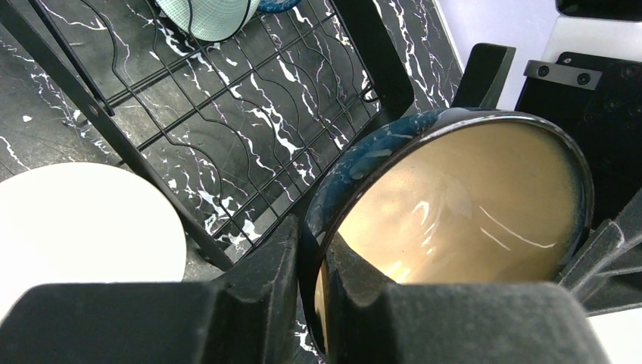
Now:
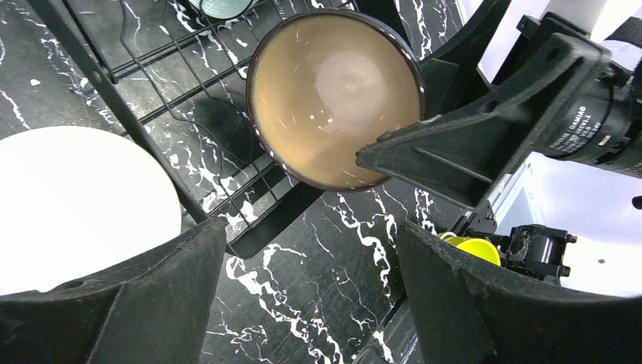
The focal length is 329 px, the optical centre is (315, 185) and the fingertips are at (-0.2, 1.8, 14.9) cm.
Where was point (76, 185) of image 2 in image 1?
[79, 222]
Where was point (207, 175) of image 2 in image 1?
[206, 197]
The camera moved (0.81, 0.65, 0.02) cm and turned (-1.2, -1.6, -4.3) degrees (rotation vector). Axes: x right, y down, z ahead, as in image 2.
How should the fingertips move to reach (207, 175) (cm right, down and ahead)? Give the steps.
Match in image 1: (206, 197)
Lens distortion: small
With the camera's turn undone = (206, 197) rotated by (1.2, 1.6, 4.3) degrees = (216, 182)
Shift in x = 216 − 207 = 9 px, too small to triangulate
Estimated depth ≈ 29.6 cm
Right of the camera = (x − centre x) × depth / focal length = (207 − 315) × 29.6 / 329 = -9.7 cm
Down from the camera = (y − centre y) × depth / focal length = (175 − 185) × 29.6 / 329 = -0.9 cm
From the fingertips = (right, down, depth) − fingertips = (-9.7, -0.9, 29.6) − (-0.2, 1.8, 14.9) = (-9.5, -2.7, 14.7) cm
If I closed now, would that point be between the fingertips? no
